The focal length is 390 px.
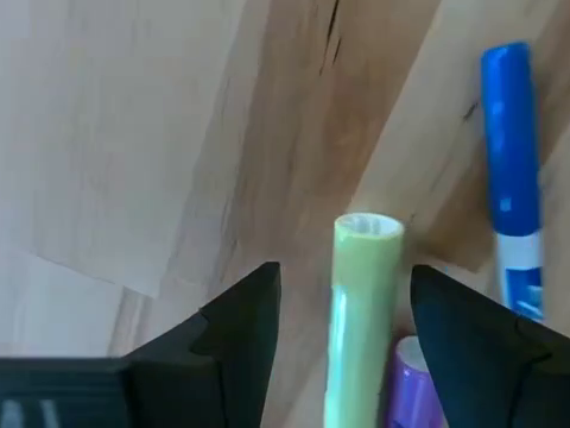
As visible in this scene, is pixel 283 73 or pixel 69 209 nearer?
pixel 283 73

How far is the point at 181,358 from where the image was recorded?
57mm

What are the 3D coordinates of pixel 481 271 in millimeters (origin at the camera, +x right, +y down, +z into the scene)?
(58, 17, 108)

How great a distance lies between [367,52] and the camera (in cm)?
9.4

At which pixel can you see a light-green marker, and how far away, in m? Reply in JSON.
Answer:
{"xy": [353, 312], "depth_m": 0.103}

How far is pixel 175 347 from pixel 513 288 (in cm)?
8.6

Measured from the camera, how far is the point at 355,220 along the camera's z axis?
103 mm

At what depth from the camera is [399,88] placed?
95 millimetres

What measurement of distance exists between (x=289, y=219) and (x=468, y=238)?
0.052m

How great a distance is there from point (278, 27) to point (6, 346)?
0.139 m

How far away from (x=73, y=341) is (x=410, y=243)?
11.6 centimetres

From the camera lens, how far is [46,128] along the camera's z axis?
0.111m

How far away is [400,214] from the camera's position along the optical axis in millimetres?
106

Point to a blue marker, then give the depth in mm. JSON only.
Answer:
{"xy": [511, 178], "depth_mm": 89}

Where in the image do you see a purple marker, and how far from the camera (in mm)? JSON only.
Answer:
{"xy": [410, 383], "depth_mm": 112}

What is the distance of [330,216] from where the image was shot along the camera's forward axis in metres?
0.109

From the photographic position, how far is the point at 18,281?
13.0cm

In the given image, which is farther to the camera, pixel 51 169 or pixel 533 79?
pixel 51 169

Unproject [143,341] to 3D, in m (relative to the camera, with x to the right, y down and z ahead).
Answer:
(-0.047, 0.043, 0.132)
